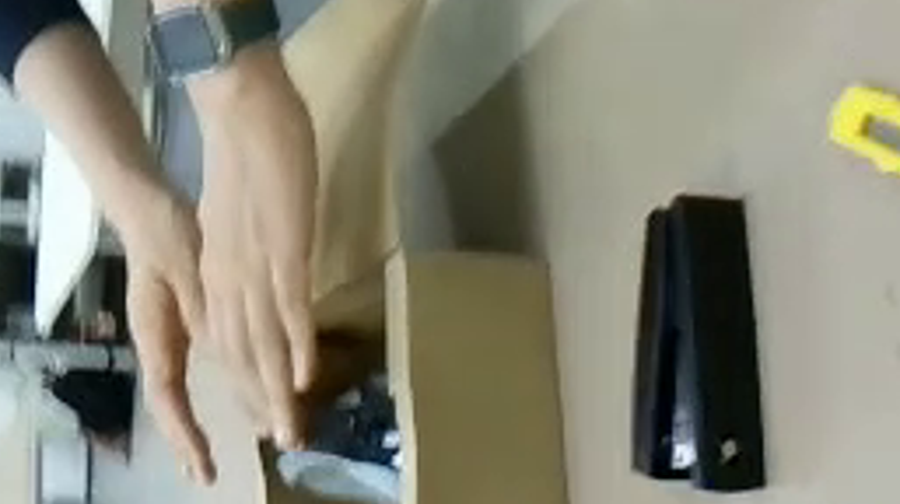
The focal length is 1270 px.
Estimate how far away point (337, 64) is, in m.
0.78
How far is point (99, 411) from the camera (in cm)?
499.4
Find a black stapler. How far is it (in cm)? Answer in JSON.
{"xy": [698, 397], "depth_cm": 48.6}
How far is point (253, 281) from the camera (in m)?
0.70
